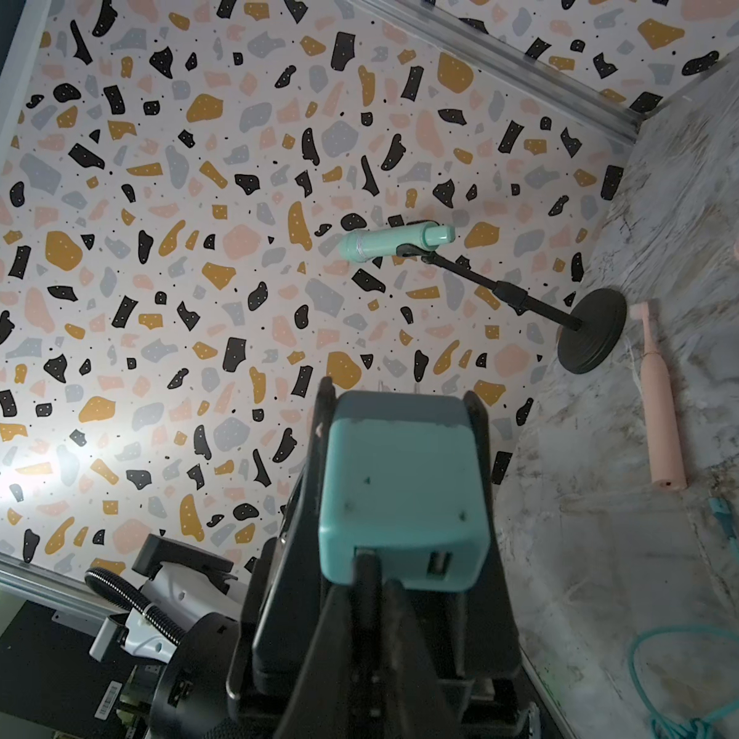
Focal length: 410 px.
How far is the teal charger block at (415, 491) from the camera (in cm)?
10.2
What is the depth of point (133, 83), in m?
0.666
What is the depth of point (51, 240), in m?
0.682
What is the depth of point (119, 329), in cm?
69.2
